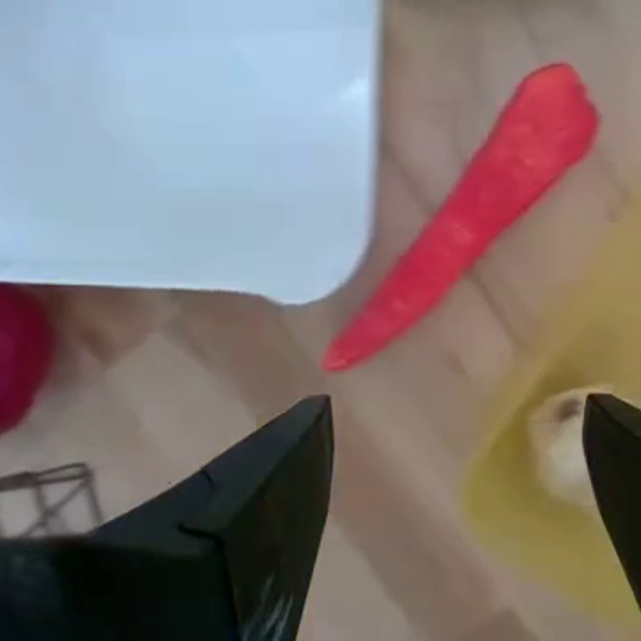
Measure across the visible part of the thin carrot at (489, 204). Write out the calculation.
Actual size ≈ 12.0 cm
Endpoints: (387, 346), (580, 81)
Apparent size = √((580 - 387)² + (346 - 81)²) = 328 px
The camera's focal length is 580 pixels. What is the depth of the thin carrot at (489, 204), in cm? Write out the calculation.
Depth = focal length × actual size / apparent size = 580 × 12.0 / 328 = 21.2 cm
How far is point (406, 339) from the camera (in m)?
0.250
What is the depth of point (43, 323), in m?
0.236
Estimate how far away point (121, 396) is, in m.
0.261
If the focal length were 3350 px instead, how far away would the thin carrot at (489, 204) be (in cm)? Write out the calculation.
Depth = focal length × actual size / apparent size = 3350 × 12.0 / 328 = 122.6 cm
